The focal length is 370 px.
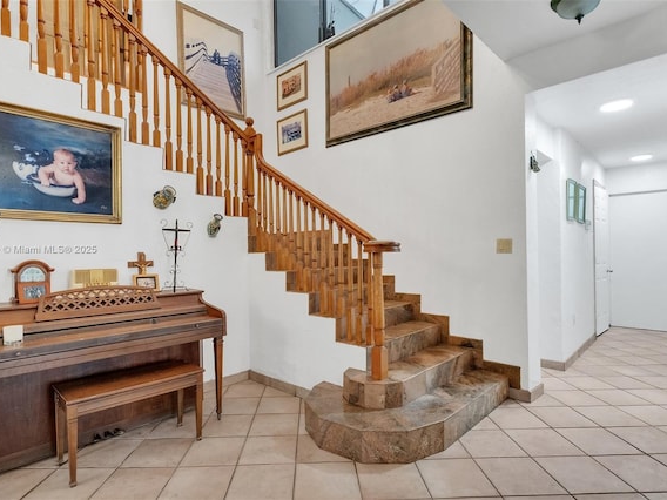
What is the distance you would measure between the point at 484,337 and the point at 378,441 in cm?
153

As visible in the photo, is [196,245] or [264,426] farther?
[196,245]

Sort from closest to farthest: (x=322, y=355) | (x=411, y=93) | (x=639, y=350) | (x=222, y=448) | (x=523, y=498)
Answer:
1. (x=523, y=498)
2. (x=222, y=448)
3. (x=322, y=355)
4. (x=411, y=93)
5. (x=639, y=350)

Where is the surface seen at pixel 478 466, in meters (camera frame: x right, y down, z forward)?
(0.83, 1.24, 2.13)

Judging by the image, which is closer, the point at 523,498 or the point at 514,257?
the point at 523,498

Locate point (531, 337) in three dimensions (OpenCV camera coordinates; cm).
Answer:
(161, 71, 305)

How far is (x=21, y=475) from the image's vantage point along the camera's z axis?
2.04 meters

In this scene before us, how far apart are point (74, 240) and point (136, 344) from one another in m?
1.03

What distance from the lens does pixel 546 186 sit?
3.93 meters

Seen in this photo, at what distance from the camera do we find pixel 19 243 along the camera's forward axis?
2441 millimetres

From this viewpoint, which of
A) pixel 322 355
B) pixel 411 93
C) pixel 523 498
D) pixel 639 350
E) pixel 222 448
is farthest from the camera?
pixel 639 350

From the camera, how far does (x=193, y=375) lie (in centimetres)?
248

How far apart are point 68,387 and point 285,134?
12.4 feet

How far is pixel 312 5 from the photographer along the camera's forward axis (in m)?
4.85

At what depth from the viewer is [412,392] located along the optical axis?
2574 mm

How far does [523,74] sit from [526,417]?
265 cm

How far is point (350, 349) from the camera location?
274 centimetres

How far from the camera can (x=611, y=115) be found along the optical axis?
3.76 m

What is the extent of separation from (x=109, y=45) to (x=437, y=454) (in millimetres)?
3672

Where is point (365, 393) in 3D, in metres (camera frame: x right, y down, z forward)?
(0.21, 0.96, 2.45)

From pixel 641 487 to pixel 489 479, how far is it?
75 cm

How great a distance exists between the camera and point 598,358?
4259mm

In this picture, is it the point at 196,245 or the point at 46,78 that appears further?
the point at 196,245
